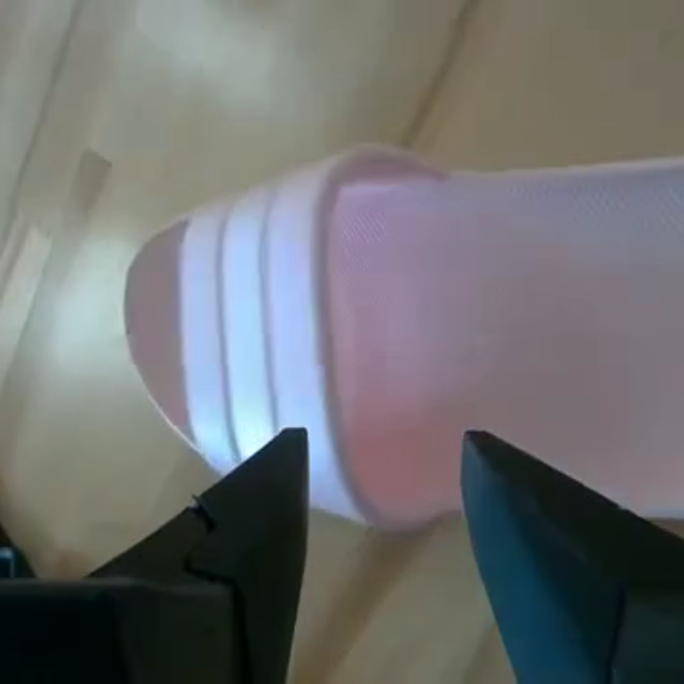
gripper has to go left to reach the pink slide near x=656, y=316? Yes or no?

No.

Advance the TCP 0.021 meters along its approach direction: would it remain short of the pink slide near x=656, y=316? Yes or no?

Yes.

